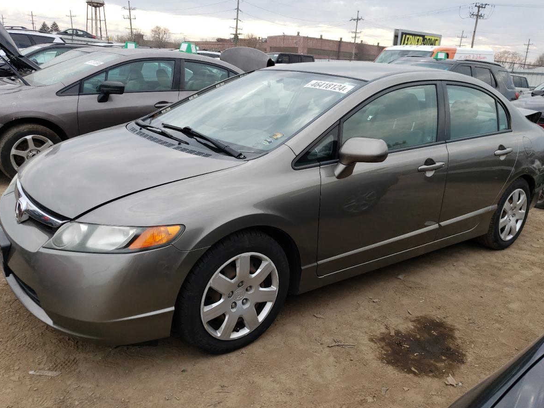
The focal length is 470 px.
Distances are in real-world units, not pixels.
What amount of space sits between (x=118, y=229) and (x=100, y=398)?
2.77 ft

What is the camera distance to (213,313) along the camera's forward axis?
98.0 inches

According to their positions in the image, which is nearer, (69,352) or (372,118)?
(69,352)

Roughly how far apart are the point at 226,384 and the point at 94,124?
3952 millimetres

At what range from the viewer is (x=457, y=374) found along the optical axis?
105 inches

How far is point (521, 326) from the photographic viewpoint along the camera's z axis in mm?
3200

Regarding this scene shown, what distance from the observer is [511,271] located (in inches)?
159

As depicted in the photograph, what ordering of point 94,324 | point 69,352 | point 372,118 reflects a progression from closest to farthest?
point 94,324, point 69,352, point 372,118

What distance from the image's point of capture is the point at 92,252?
2.16 m

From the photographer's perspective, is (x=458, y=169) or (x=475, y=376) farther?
(x=458, y=169)

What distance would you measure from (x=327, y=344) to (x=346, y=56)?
7931cm

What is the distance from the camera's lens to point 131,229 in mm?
2202

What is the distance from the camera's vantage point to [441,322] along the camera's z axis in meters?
3.16

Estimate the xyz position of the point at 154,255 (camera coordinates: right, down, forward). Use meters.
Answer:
(-0.55, 0.24, 2.20)

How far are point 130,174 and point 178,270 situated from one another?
0.62 metres

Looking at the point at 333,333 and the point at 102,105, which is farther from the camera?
the point at 102,105

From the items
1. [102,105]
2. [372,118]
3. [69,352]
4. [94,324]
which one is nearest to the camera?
[94,324]

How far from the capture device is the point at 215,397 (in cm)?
234

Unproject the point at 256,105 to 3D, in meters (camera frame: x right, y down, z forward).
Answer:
(-0.11, -0.68, 3.23)

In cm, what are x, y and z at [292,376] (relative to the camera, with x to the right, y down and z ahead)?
(11, 93, 254)

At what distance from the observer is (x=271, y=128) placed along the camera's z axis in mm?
2929

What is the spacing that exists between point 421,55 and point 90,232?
1479cm

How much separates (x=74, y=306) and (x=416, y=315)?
220 centimetres
